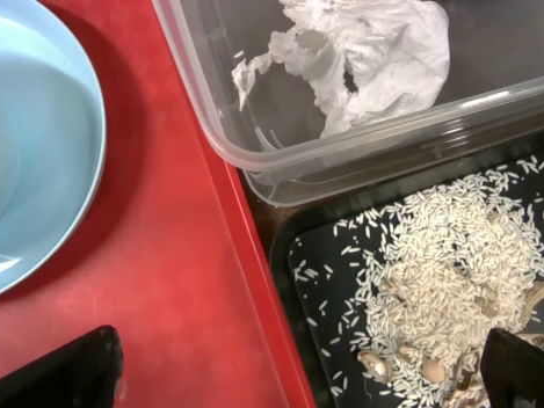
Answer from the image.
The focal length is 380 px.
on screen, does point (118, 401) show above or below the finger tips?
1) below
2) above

1

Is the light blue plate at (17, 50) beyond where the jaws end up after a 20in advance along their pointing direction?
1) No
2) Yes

1

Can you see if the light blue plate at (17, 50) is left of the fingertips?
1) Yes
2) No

1

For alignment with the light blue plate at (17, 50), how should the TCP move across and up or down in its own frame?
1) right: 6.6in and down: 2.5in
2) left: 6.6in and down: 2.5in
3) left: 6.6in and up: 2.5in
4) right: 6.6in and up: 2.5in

3

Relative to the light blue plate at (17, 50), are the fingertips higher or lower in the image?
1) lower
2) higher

1

